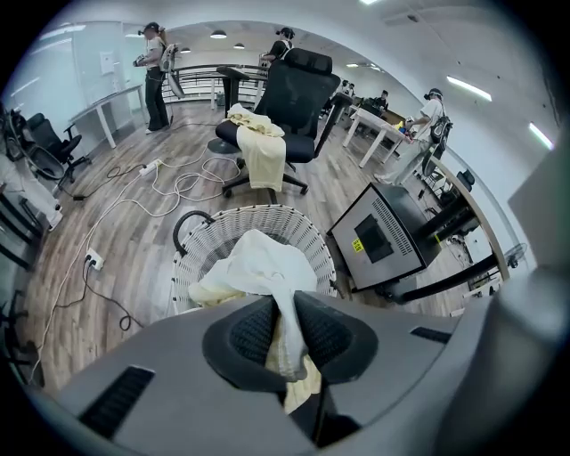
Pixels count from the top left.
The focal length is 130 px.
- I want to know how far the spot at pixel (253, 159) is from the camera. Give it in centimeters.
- 62.1 cm
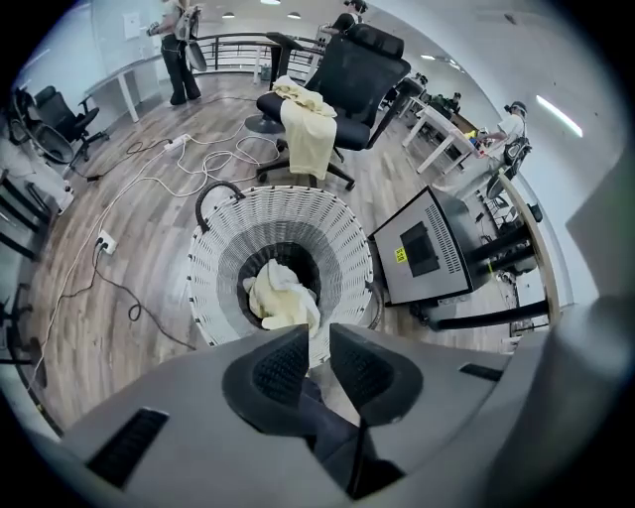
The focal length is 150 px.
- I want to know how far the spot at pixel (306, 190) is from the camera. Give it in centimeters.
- 41.2 cm
